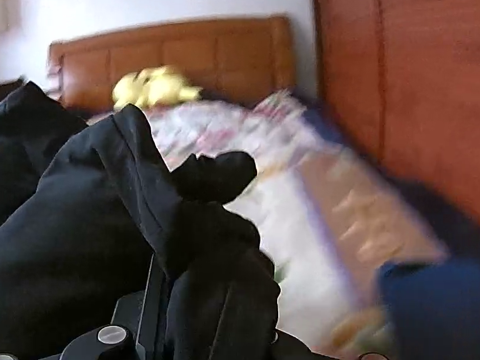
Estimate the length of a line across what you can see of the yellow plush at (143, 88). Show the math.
Physical size ≈ 41.4 cm
Endpoints: (112, 92), (188, 83)
Size in pixels = √((188 - 112)² + (92 - 83)²) = 77 px
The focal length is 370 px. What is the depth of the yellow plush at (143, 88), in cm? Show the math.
Distance = focal length · physical size / size in pixels = 370 · 41.4 / 77 = 198.9 cm
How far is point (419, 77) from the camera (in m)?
0.81
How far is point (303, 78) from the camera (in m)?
2.05
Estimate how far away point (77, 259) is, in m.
0.13
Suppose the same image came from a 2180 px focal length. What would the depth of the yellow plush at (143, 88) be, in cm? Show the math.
Distance = focal length · physical size / size in pixels = 2180 · 41.4 / 77 = 1172.1 cm
